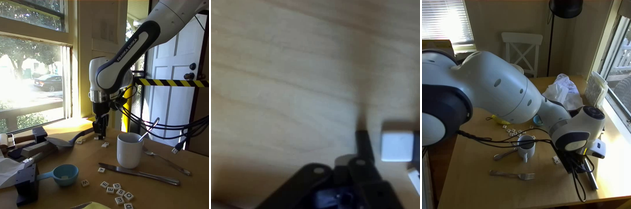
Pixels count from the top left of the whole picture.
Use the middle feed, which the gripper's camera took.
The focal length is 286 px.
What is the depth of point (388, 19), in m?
0.149
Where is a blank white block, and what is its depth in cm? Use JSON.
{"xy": [397, 147], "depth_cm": 16.8}
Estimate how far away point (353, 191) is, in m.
0.112
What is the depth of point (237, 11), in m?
0.150
